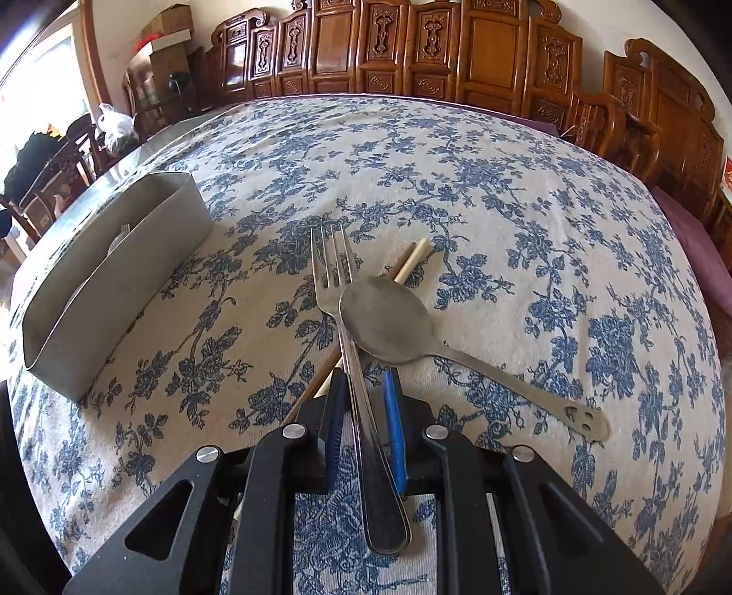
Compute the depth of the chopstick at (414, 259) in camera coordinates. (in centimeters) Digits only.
17.3
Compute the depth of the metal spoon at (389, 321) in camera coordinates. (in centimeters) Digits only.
14.0
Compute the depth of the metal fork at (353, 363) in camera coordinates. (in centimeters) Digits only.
12.9
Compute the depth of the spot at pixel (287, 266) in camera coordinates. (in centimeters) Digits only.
17.9
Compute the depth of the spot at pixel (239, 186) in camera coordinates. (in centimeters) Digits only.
26.0
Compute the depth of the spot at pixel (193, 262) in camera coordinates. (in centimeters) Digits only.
19.2
